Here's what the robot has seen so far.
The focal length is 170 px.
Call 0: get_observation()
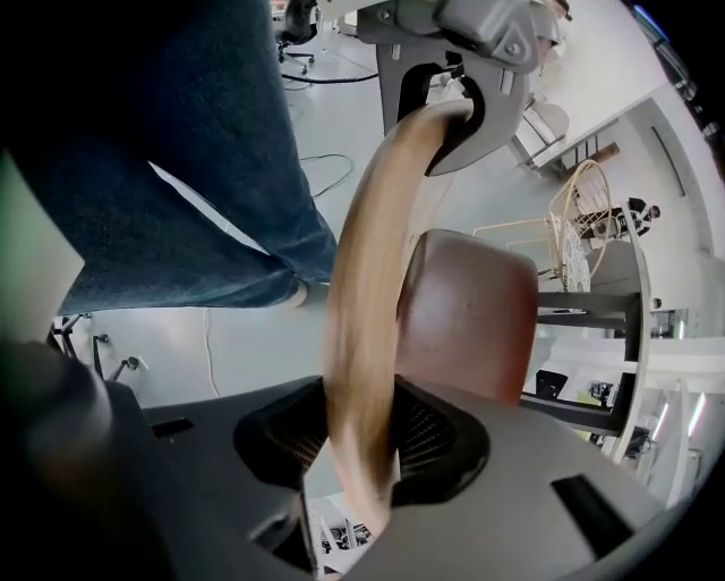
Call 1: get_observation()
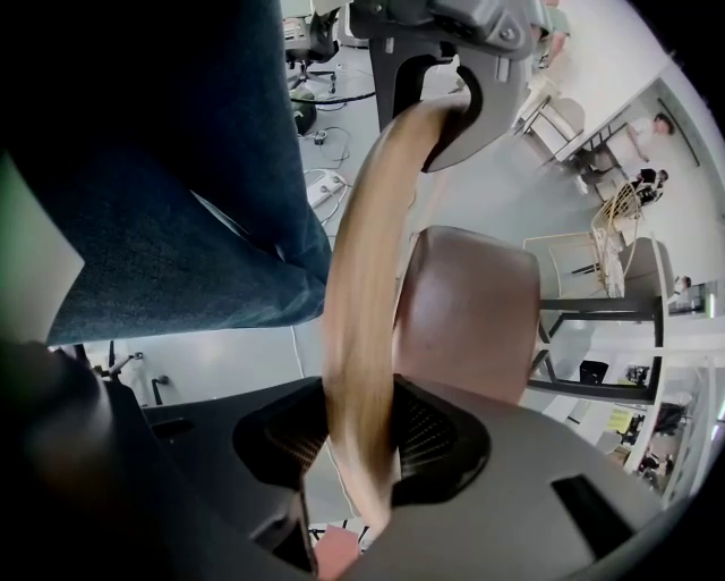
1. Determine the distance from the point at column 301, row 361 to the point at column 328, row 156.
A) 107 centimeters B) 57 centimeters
A)
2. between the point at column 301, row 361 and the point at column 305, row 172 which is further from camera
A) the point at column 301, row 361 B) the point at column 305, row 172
B)
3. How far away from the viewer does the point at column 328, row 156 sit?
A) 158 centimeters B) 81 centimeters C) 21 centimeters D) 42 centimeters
B)
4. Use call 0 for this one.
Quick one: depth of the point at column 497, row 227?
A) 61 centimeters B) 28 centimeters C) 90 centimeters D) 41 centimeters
C)
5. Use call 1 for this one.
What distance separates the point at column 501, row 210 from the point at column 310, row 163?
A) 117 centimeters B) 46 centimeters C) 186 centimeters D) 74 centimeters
A)
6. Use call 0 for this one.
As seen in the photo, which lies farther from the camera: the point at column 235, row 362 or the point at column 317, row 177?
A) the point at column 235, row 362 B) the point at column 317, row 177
B)
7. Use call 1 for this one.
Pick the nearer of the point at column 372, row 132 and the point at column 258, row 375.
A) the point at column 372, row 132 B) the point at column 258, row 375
B)
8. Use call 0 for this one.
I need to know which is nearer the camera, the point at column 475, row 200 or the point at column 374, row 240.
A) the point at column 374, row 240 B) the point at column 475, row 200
A)
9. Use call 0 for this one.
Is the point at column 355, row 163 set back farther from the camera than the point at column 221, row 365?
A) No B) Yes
B)
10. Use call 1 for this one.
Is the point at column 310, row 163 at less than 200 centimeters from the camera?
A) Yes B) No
A)
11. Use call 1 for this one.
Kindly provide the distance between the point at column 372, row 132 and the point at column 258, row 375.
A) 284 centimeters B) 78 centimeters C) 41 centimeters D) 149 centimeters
D)
